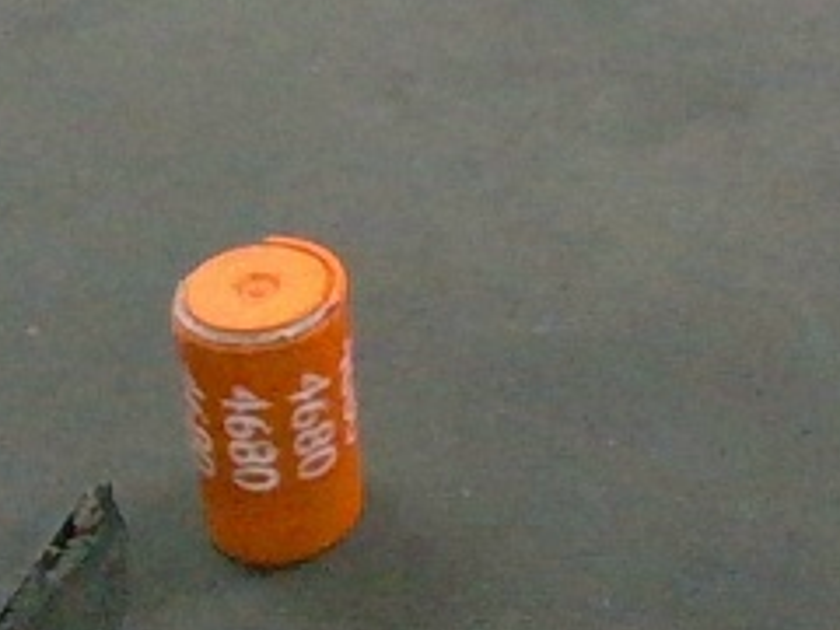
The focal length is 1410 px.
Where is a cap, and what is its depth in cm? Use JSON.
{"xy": [264, 288], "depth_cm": 35.2}
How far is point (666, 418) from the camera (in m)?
0.433
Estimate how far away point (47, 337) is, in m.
0.462
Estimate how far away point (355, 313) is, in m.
0.477
